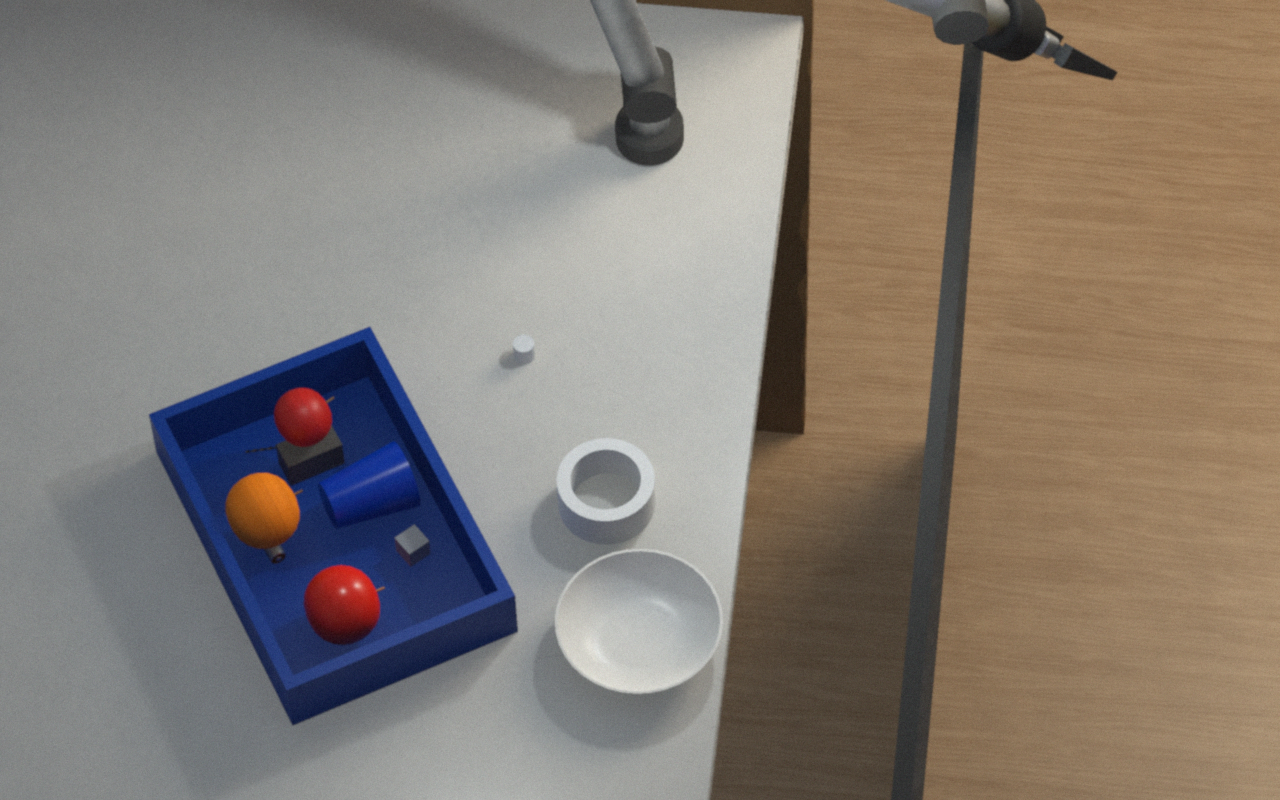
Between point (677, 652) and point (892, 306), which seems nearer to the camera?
point (677, 652)

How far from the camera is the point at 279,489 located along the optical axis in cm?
489.1

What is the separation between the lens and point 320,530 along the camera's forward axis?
497.2 cm

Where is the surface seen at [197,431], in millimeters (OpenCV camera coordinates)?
(-480, 34, 5015)

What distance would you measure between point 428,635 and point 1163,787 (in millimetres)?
1326

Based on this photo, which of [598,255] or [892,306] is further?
[892,306]

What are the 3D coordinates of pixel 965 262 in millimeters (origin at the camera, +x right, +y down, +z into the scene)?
(379, -160, 5379)

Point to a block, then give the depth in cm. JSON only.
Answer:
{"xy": [412, 545], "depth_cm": 492.8}

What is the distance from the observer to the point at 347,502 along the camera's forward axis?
16.145 feet

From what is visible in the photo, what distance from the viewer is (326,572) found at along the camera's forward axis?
485.4cm

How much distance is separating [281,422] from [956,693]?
1.262 meters

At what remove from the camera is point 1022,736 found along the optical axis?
5.833 metres

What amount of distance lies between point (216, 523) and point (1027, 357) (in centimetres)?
159.4

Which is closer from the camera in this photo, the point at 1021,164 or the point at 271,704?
the point at 271,704

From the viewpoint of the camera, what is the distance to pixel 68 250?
5.185 m

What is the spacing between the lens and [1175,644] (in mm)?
5903

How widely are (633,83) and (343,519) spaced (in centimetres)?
60.5

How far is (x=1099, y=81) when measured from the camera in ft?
20.999
